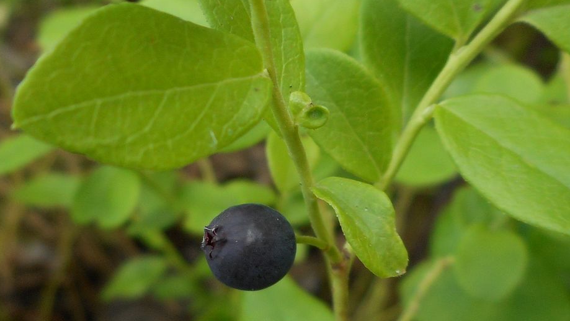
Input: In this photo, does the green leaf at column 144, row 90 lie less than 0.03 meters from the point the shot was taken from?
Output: no
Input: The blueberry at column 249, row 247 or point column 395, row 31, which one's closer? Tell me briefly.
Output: I'd say the blueberry at column 249, row 247.
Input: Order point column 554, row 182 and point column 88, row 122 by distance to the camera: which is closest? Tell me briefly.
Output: point column 88, row 122
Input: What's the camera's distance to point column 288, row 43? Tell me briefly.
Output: Its depth is about 0.094 meters.
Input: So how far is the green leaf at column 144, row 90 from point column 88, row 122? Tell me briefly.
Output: About 0.006 meters, straight-line.
